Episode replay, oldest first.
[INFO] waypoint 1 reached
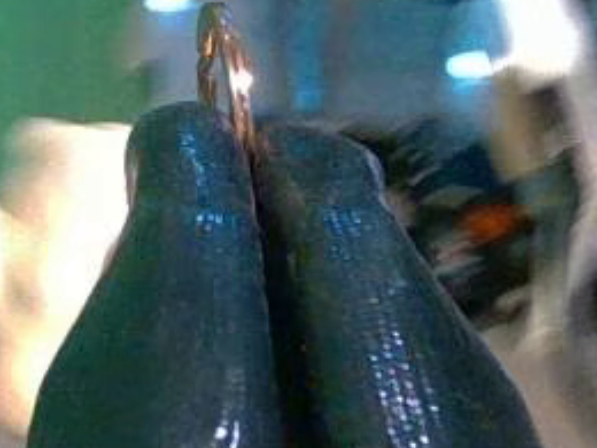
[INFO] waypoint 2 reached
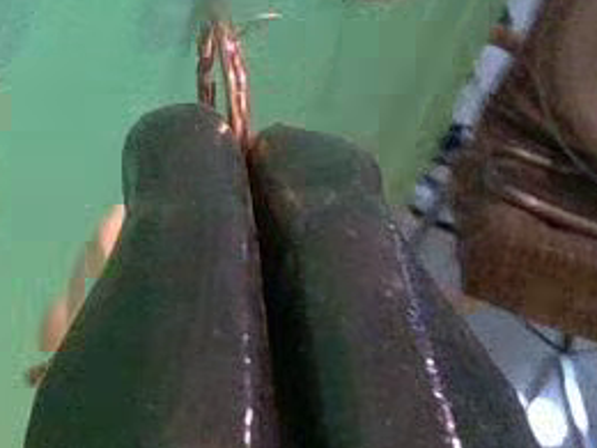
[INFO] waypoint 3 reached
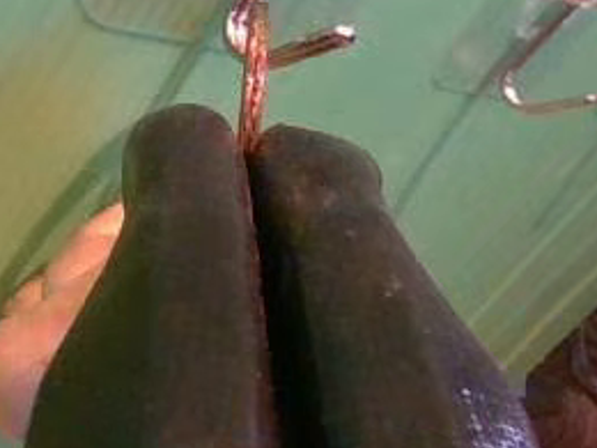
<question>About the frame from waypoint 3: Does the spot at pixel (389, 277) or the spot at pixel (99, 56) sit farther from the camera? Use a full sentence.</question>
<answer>When the spot at pixel (389, 277) and the spot at pixel (99, 56) are compared by camera distance, the farther is the spot at pixel (99, 56).</answer>
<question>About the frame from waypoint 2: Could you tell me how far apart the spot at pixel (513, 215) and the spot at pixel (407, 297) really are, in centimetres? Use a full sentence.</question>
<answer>The estimated distance from the spot at pixel (407, 297) to the spot at pixel (513, 215) is 94.1 cm.</answer>
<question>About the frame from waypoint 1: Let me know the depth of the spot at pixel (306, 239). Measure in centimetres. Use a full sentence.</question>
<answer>The scene depth at the spot at pixel (306, 239) is 7.3 cm.</answer>
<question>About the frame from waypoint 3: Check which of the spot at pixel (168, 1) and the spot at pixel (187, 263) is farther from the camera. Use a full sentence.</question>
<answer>In terms of distance to the camera, between the spot at pixel (168, 1) and the spot at pixel (187, 263) the larger belongs to the spot at pixel (168, 1).</answer>
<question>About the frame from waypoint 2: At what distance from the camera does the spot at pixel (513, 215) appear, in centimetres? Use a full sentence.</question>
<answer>The camera's distance to the spot at pixel (513, 215) comes out to 98.9 cm.</answer>
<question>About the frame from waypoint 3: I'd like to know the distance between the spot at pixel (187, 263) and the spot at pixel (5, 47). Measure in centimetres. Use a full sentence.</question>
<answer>The distance from the spot at pixel (187, 263) to the spot at pixel (5, 47) is 4.9 cm.</answer>
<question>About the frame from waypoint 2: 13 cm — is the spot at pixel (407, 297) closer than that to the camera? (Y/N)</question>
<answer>Y.</answer>
